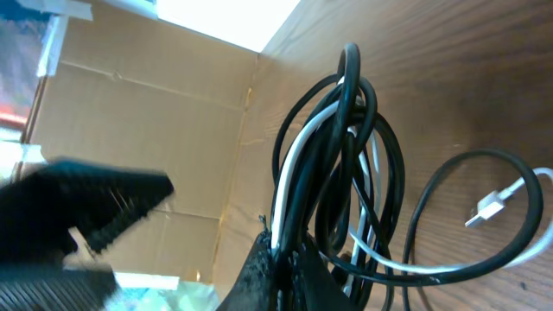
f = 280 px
Question: From where this photo was taken, how far away is pixel (x=149, y=282)?
Answer: Pixel (x=149, y=282) sits 86.9 centimeters from the camera.

Question: Please tell me the depth of pixel (x=492, y=94) as seen from the camera.
Answer: The depth of pixel (x=492, y=94) is 19.3 centimeters.

Question: how far away is pixel (x=29, y=72) from the camera in this shot
Answer: Looking through the camera, pixel (x=29, y=72) is about 77.4 centimeters away.

Question: Judge whether pixel (x=480, y=107) lies more than 30 centimeters away from the camera. True or false?
Answer: false

Question: What is the distance between the camera and pixel (x=149, y=19)?
Answer: In this image, the depth of pixel (x=149, y=19) is roughly 88.1 centimeters.

Question: How far is pixel (x=480, y=107) located from pixel (x=149, y=282)?
Answer: Taking depth into account, pixel (x=480, y=107) and pixel (x=149, y=282) are 96.1 centimeters apart.

